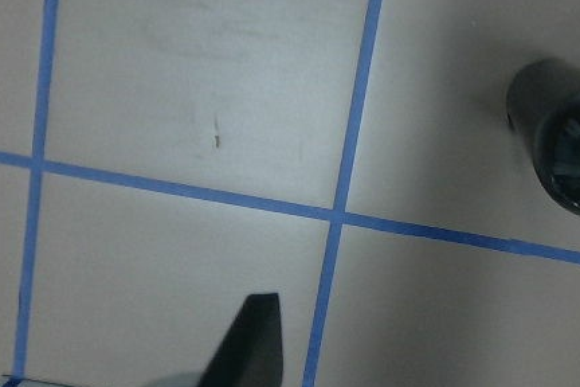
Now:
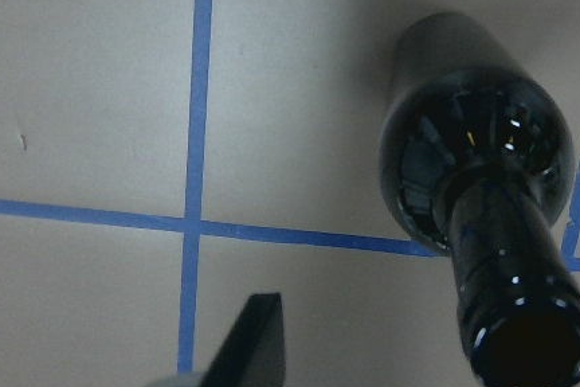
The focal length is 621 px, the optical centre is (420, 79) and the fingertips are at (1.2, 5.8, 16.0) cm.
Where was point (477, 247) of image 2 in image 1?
out of view
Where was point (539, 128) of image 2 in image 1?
out of view
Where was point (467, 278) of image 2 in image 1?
out of view
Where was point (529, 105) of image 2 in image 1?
out of view
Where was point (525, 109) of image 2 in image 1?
out of view
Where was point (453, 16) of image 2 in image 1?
[558, 61]
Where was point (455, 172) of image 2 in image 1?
out of view
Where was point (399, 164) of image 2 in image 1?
[552, 149]
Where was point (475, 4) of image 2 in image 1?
[575, 54]
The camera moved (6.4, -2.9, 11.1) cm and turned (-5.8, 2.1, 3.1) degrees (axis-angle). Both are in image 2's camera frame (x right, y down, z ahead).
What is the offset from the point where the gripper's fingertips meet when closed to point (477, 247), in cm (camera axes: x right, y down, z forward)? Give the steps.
Same point in image 1: out of view, so can't triangulate
Estimated depth ≈ 15.2 cm
Right of the camera = (x − centre x) × depth ÷ focal length = (477 − 420) × 15.2 ÷ 621 = 1.4 cm
Down from the camera = (y − centre y) × depth ÷ focal length = (247 − 79) × 15.2 ÷ 621 = 4.1 cm
Offset = (right, down, depth) − fingertips = (1.4, 4.1, 15.2) − (1.2, 5.8, 16.0) = (0.2, -1.7, -0.8) cm
Between the fingers? no
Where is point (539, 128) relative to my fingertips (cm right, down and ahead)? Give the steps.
Same point in image 1: out of view, so can't triangulate
Estimated depth ≈ 20.9 cm
Right of the camera = (x − centre x) × depth ÷ focal length = (539 − 420) × 20.9 ÷ 621 = 4.0 cm
Down from the camera = (y − centre y) × depth ÷ focal length = (128 − 79) × 20.9 ÷ 621 = 1.6 cm
Offset = (right, down, depth) − fingertips = (4.0, 1.6, 20.9) − (1.2, 5.8, 16.0) = (2.8, -4.2, 4.9) cm
Between the fingers? no
